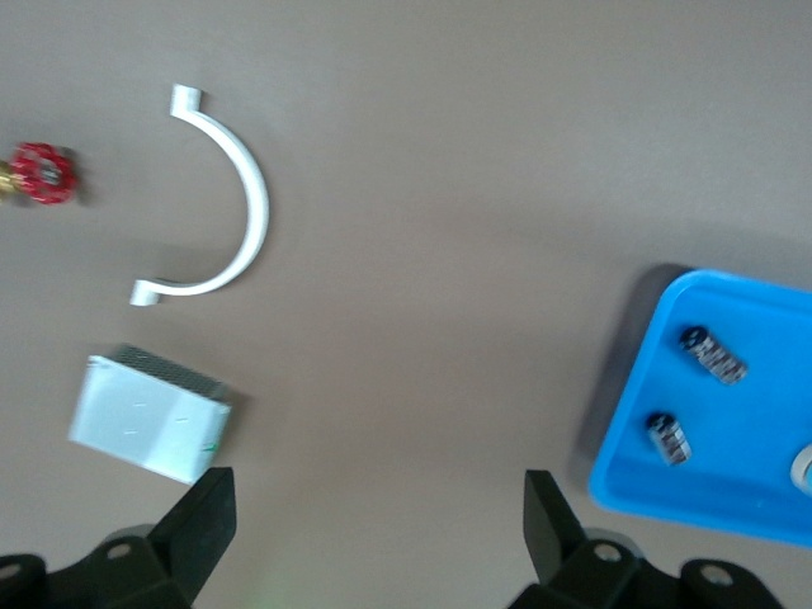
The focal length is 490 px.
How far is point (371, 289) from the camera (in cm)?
46.8
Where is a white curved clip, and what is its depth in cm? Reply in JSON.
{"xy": [147, 291], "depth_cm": 44.5}
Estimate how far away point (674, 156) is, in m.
0.435
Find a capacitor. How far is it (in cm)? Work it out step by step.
Position in the image: (717, 360)
Edges: (685, 330), (740, 379)
Size in the image = sqrt((740 - 685)**2 + (379 - 330)**2) = 74 px
Actual size ~ 7.1 cm
Depth = focal length * actual size / size in the image = 490 * 7.1 / 74 = 47.0 cm
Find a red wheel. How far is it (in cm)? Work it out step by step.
Position in the image: (41, 170)
Edges: (43, 144), (43, 203)
Size in the image = 203 - 144 = 59 px
Actual size ~ 5.0 cm
Depth = focal length * actual size / size in the image = 490 * 5.0 / 59 = 41.5 cm
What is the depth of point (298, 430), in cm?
51.3
